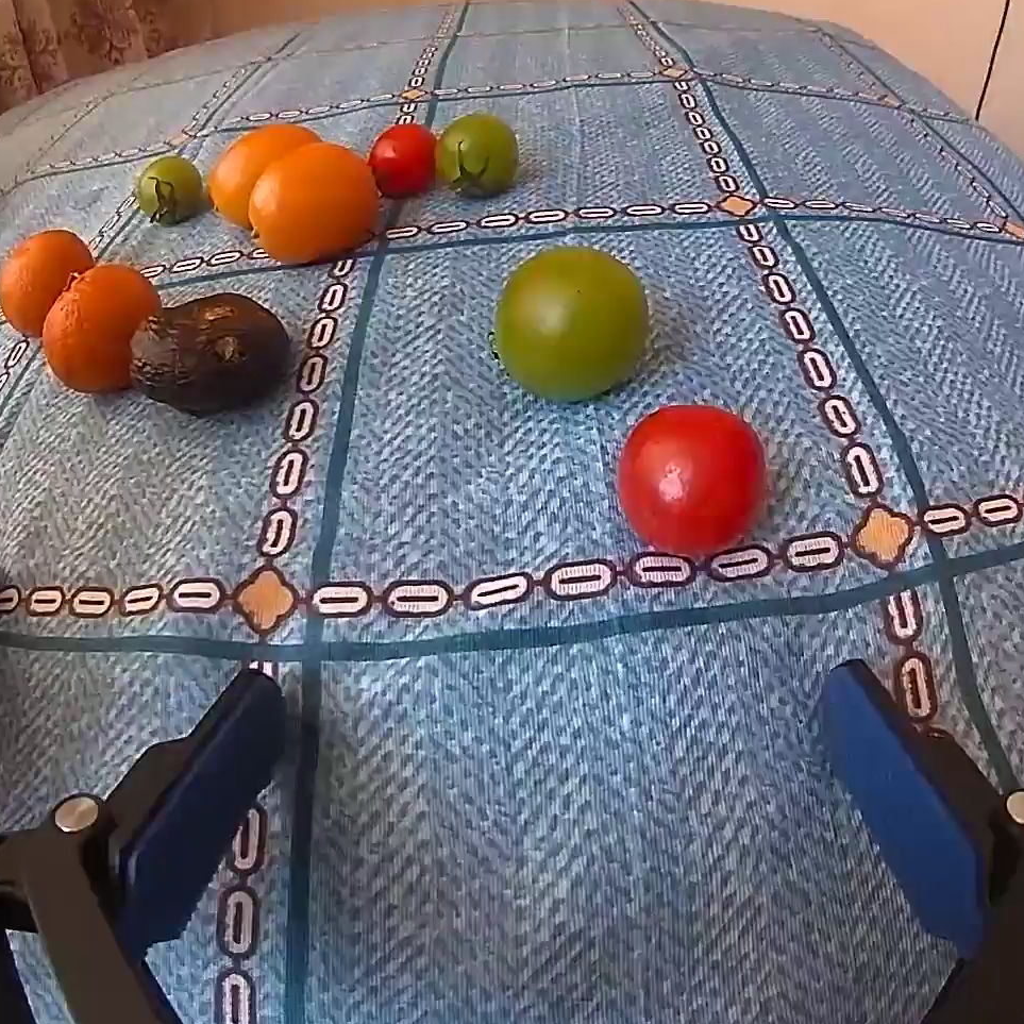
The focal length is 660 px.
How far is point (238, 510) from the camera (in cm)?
13.2
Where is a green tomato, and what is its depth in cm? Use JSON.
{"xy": [571, 322], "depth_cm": 13.0}
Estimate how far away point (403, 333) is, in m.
0.165
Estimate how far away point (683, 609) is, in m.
0.117
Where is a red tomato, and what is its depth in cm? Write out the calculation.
Position in the image: (691, 479)
Opposite edges: (616, 470), (768, 492)
Size in pixels = sqrt((768 - 616)**2 + (492 - 470)**2) = 154 px
Actual size ~ 2.8 cm
Distance from the camera = focal length * actual size / size in pixels = 660 * 2.8 / 154 = 12.0 cm
